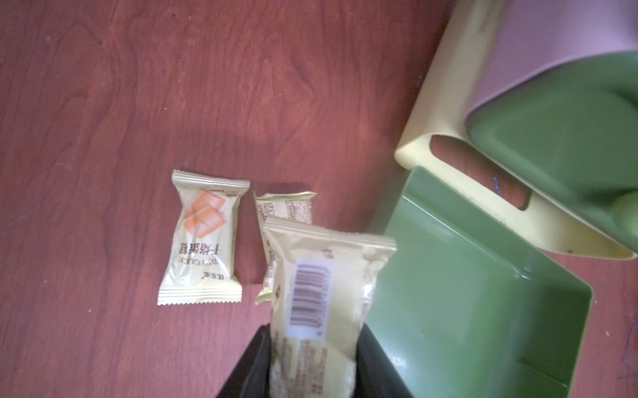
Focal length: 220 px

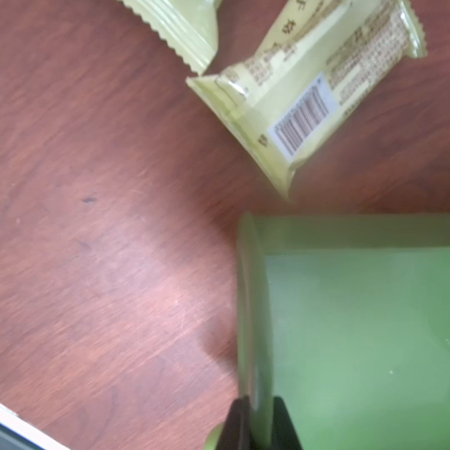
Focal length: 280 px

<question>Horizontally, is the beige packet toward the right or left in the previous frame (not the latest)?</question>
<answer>left</answer>
